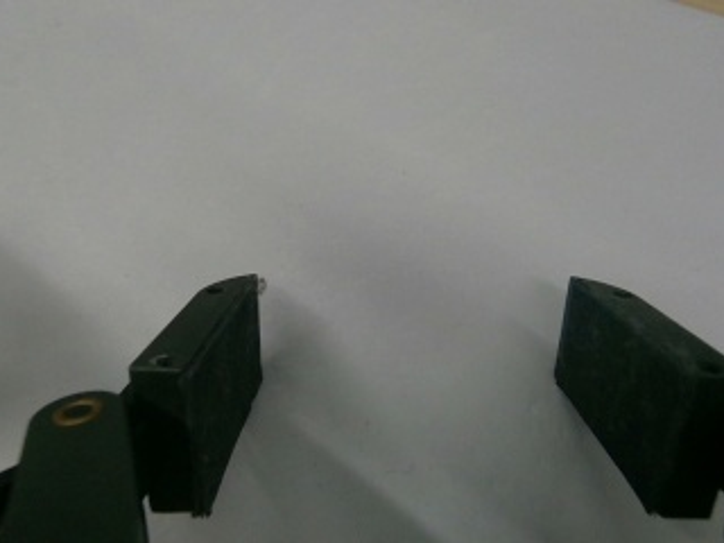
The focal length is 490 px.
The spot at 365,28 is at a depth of 17.0 cm.
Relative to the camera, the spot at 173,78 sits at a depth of 15.7 cm.
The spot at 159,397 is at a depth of 5.9 cm.
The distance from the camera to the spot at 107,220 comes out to 12.8 cm.
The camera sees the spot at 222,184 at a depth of 13.4 cm.
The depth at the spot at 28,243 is 12.4 cm.
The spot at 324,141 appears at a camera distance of 14.2 cm.
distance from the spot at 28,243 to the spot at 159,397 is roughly 9.2 cm
